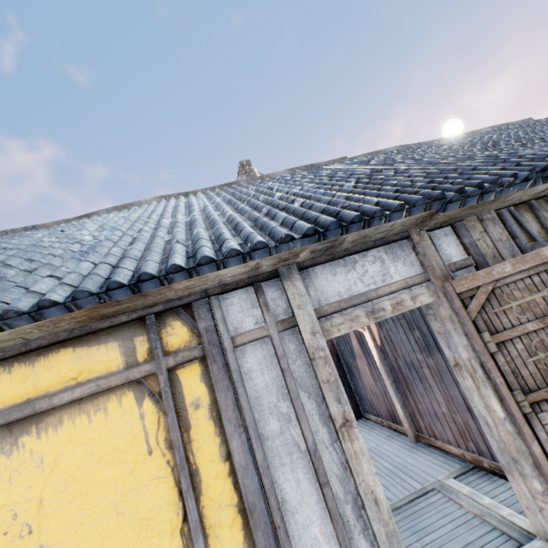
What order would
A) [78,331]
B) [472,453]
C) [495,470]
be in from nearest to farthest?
[78,331], [495,470], [472,453]

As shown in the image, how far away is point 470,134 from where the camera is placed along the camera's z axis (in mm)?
7293

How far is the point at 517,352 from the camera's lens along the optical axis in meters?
2.28

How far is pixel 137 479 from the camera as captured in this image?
1898mm

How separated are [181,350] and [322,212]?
1.65 metres

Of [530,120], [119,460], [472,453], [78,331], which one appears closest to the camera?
[119,460]

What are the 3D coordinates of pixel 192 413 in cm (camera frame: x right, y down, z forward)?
(-61, 105, 206)

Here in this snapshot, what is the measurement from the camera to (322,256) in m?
2.54

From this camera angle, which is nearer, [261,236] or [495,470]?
[261,236]

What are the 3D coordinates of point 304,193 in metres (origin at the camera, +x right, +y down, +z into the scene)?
(0.36, -0.95, 3.26)

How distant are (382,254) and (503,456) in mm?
2025

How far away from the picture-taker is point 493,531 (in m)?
2.67

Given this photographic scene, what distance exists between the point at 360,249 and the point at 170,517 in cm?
253

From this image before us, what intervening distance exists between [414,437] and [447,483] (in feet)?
4.50

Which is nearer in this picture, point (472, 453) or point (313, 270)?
point (313, 270)

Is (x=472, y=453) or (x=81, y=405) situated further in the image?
(x=472, y=453)

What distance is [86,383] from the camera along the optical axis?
2.05 meters

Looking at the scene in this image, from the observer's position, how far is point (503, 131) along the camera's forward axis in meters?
6.50

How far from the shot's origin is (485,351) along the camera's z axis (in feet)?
7.60

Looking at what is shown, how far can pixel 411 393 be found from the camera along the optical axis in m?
4.70

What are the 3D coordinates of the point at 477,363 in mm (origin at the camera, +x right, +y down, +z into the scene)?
(1751, 770, 2359)

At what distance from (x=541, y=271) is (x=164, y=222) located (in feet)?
12.3

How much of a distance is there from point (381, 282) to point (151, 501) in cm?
246
